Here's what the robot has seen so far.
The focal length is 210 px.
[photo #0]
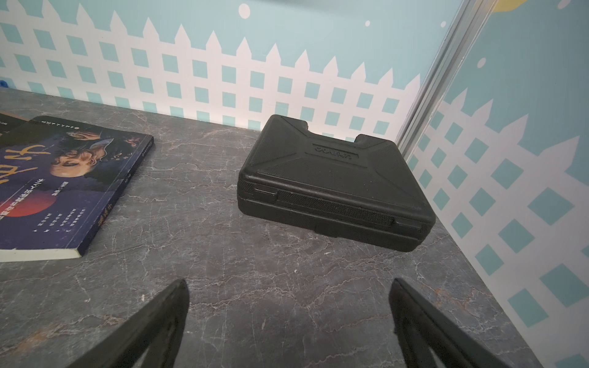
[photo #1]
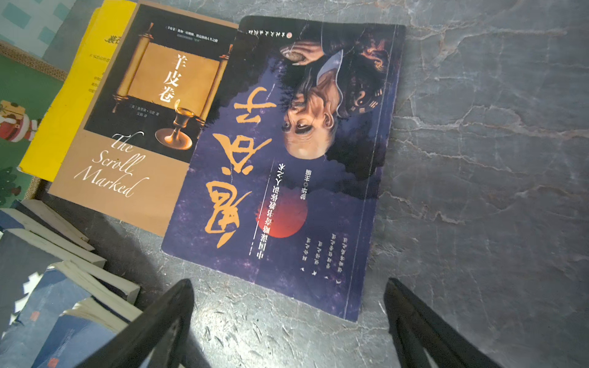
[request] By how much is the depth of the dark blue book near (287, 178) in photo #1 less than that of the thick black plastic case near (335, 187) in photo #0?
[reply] 8.0 cm.
